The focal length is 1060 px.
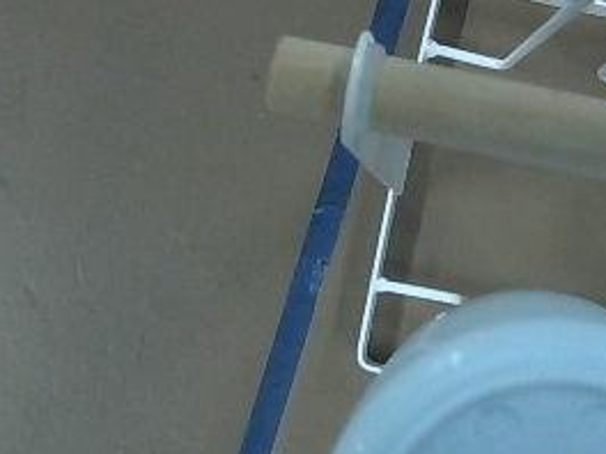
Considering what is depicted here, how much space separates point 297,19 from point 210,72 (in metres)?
0.03

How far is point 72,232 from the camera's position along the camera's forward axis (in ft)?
1.20

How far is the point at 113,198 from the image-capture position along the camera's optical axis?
363mm

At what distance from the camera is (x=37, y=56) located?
0.37 meters

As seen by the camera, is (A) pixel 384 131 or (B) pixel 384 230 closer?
(A) pixel 384 131

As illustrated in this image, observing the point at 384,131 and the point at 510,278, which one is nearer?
the point at 384,131

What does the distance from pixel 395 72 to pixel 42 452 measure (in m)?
0.23

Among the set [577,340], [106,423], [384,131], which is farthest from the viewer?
[106,423]

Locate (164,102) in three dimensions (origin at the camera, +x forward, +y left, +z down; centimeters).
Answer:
(36.1, 4.5, -4.2)

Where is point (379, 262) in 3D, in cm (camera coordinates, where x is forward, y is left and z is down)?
(34.1, -2.5, 1.1)

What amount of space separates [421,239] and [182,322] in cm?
8.2

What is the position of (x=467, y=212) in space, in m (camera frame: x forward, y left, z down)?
(0.344, -0.053, -0.005)

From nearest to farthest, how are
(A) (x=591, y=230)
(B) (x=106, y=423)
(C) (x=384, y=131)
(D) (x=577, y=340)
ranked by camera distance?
(D) (x=577, y=340), (C) (x=384, y=131), (A) (x=591, y=230), (B) (x=106, y=423)

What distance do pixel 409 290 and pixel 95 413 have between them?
0.11 m

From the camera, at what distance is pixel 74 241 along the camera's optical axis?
1.196 feet

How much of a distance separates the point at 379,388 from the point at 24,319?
25.4cm

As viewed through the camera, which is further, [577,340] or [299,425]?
[299,425]

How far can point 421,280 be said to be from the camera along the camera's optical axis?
1.135 ft

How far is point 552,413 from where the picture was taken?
4.86 inches

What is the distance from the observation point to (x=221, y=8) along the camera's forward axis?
0.36m

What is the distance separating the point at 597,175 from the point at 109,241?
220 millimetres

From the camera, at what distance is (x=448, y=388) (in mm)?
125

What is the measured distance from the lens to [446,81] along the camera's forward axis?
0.17 meters
